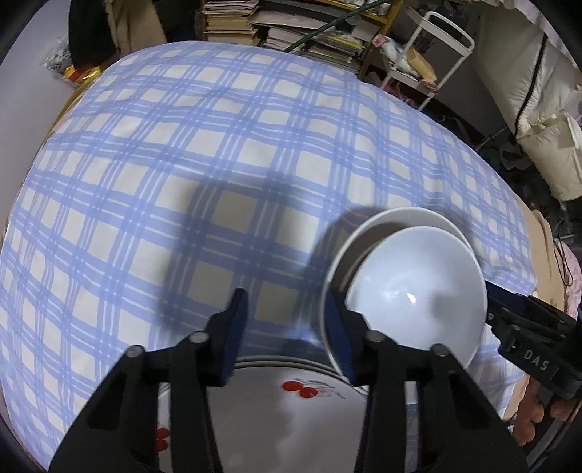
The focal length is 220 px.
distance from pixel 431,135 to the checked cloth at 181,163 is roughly 33 cm
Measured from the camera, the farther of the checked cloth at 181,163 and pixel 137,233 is the checked cloth at 181,163.
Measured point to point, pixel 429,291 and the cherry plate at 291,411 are 14 cm apart.
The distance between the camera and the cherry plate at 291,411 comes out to 13 cm.
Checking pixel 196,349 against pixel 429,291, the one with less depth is pixel 196,349.
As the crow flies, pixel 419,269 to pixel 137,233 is 21 cm.
